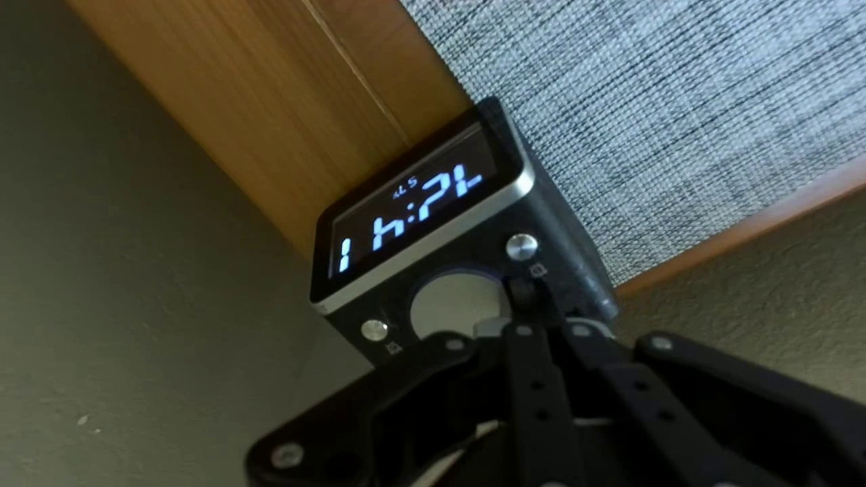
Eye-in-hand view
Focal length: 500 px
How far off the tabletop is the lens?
Roughly 21.3 centimeters.
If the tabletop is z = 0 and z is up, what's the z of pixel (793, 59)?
Roughly 0.0 centimeters.
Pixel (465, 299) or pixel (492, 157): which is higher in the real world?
Pixel (465, 299).
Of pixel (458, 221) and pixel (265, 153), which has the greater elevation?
Pixel (458, 221).
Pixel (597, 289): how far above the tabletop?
Roughly 6.3 centimeters.
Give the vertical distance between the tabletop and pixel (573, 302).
Roughly 6.6 centimeters.
